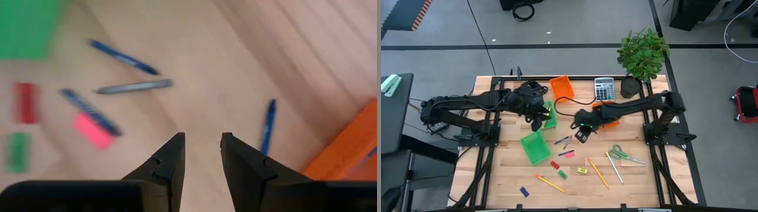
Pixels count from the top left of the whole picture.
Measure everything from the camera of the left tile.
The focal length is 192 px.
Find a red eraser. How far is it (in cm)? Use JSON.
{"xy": [25, 103], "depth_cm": 22.9}
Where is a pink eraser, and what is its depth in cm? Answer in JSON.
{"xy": [93, 131], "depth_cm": 22.1}
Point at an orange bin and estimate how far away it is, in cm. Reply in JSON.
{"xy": [347, 146], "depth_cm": 16.0}
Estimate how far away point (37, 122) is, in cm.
23.4
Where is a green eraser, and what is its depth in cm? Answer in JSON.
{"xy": [17, 151], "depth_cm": 23.4}
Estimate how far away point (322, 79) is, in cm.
19.1
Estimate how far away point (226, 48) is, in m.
0.20
